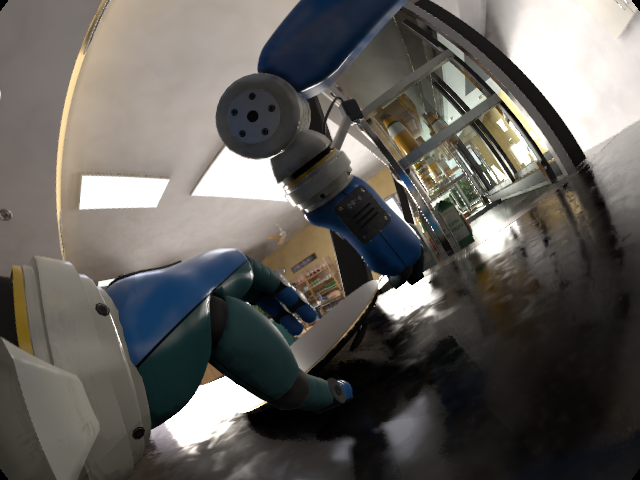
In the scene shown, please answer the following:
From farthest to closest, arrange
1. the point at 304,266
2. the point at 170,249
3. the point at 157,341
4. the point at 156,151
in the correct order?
the point at 304,266, the point at 170,249, the point at 156,151, the point at 157,341

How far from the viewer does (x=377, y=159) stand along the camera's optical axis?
223.64 inches

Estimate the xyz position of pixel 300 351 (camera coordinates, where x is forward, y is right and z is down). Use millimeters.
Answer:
(239, -21, 122)

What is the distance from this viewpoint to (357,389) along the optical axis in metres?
0.153

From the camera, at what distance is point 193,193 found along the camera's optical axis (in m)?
3.156

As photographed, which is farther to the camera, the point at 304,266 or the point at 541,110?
the point at 304,266

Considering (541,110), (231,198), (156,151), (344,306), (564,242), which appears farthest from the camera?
(231,198)

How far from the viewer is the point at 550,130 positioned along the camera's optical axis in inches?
11.92

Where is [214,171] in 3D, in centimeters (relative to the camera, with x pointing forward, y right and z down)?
(300.5, -147.9, -96.0)

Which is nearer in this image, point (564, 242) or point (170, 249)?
point (564, 242)

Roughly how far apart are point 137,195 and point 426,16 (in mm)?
3367

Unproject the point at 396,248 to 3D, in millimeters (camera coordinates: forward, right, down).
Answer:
(193, 65, 7)

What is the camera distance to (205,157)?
106.95 inches

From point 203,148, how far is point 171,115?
2.367ft

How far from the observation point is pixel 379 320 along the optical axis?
13.02 inches

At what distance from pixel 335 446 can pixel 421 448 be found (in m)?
0.051

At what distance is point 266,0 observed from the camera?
47.79 inches

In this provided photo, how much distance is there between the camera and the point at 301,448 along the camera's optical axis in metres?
0.101

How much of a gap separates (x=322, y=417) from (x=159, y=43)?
7.628 ft

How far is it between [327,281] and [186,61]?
23.357 ft

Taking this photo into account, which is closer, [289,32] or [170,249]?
[289,32]

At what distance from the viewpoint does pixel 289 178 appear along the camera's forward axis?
7.31 inches

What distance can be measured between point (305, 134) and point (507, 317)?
0.192 meters
